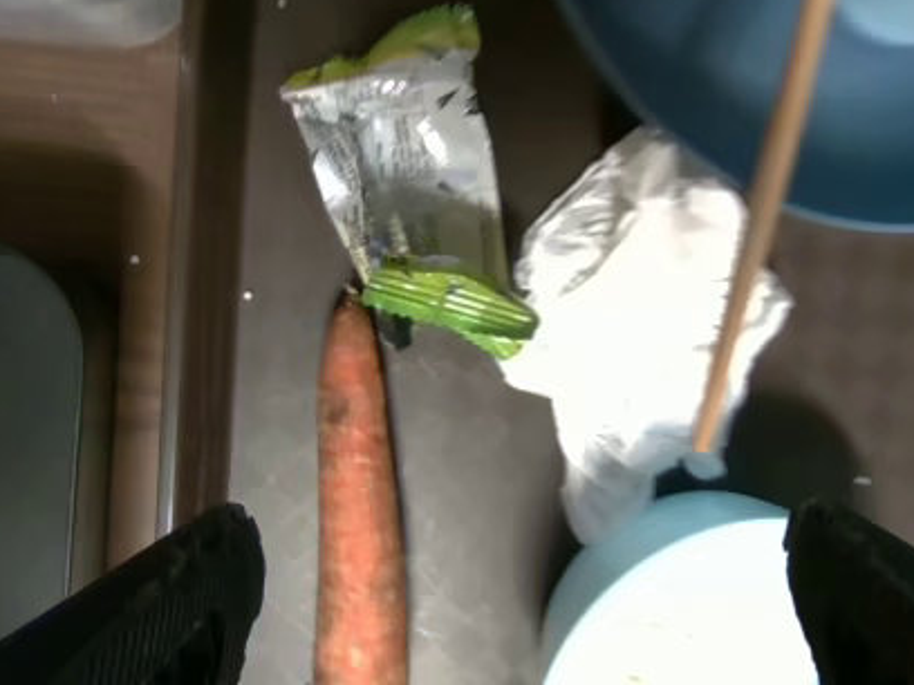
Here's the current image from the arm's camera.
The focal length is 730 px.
**Work out where to send the fingers, relative to themselves, to reach the carrot seen at column 361, row 641. Use metres.**
Should be 0.042 m left, 0.102 m down and 0.063 m forward.

